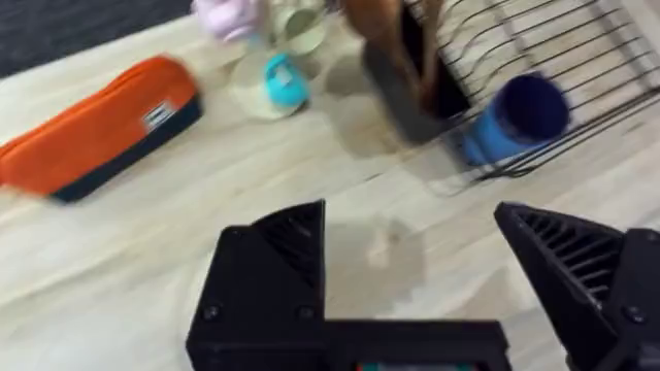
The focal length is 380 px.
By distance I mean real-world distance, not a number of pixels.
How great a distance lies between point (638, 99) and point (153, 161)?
719 millimetres

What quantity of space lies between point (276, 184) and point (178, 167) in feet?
0.417

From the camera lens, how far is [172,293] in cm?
44.4

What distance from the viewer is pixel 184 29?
1.750 ft

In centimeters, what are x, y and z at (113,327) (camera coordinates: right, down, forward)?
(-24.3, 15.8, 42.9)

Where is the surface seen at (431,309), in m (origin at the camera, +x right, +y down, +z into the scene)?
(0.130, 0.150, 0.468)

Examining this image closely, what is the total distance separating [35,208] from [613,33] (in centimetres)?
87.5

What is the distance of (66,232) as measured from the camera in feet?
1.473

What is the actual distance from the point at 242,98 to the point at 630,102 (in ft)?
1.919

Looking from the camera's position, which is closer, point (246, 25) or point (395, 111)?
point (246, 25)

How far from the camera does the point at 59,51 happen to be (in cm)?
140.5

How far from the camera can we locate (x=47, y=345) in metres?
0.418

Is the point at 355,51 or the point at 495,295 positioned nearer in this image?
the point at 495,295

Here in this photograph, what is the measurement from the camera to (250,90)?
1.681 feet

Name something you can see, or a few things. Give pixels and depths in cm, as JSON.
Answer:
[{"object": "cup", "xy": [517, 117], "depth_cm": 45.4}]

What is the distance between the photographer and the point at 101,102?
0.387 metres

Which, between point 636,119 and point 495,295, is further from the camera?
point 636,119

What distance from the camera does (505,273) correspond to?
490 mm
